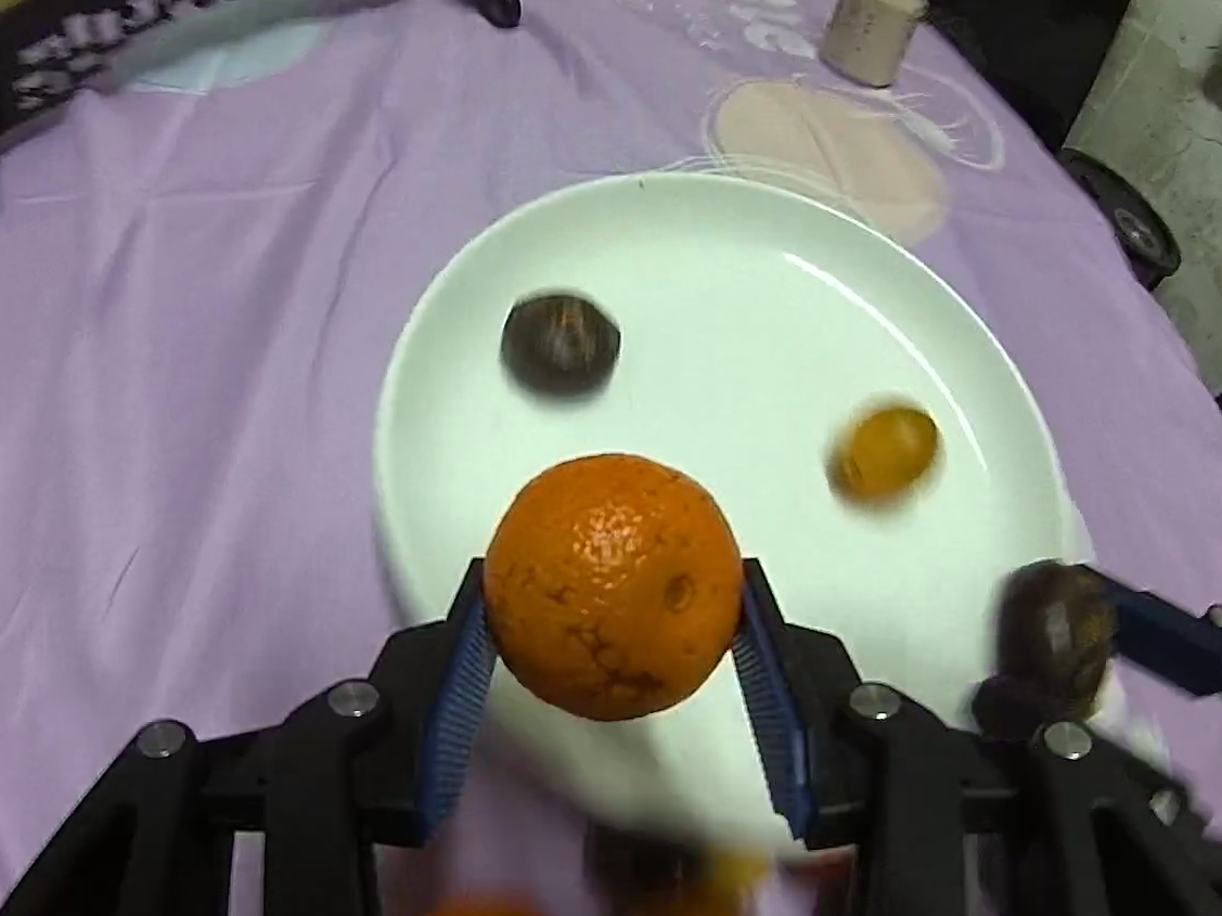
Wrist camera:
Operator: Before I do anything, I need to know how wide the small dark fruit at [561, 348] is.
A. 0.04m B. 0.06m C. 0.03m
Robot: A
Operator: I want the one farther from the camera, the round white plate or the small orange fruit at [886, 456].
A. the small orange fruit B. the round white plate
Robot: B
